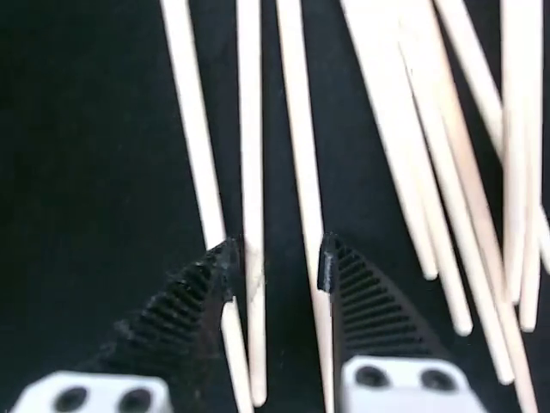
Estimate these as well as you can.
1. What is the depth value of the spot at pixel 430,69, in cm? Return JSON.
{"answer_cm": 11.9}
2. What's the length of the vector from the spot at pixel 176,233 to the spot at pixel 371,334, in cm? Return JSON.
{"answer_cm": 6.9}
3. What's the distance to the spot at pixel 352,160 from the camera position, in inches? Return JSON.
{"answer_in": 4.9}
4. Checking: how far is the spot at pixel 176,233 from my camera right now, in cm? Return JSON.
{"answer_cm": 12.9}
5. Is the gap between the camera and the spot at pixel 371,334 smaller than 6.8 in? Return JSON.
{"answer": true}
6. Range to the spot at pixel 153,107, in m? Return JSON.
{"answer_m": 0.118}
